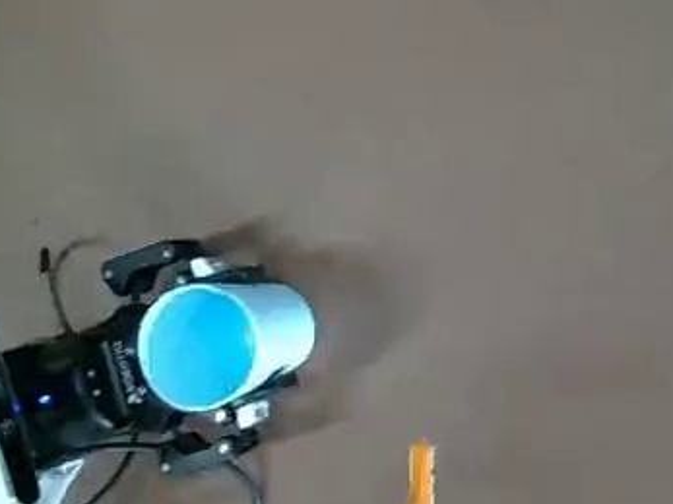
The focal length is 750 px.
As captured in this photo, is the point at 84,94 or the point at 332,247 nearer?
the point at 332,247

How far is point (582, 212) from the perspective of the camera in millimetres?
399

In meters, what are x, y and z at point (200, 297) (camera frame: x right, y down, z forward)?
(-0.076, 0.027, 0.445)

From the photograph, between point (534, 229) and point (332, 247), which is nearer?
point (534, 229)

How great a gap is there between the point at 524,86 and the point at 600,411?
0.187 meters

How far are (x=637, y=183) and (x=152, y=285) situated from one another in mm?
301

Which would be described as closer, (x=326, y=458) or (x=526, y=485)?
(x=526, y=485)

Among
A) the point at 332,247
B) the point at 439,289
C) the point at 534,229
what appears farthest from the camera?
the point at 332,247

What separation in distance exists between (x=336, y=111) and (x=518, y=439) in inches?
8.89

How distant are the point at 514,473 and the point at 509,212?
6.16 inches

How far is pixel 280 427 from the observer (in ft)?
1.676

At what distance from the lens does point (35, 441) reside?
0.482m

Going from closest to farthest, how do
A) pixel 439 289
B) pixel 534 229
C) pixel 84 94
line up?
1. pixel 534 229
2. pixel 439 289
3. pixel 84 94

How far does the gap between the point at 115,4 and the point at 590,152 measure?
335 mm

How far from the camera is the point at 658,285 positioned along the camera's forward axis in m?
0.383

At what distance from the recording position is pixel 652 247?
1.257 feet

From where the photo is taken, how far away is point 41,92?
0.577 metres

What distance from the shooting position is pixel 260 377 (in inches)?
16.61

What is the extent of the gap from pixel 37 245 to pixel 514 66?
0.383 m

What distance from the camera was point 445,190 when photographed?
43.7 centimetres

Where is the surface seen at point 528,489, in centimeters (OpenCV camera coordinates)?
(11.4, 14.2, 43.0)

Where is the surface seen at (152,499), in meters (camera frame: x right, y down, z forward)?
(-0.136, 0.185, 0.572)

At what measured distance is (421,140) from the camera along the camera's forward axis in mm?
441
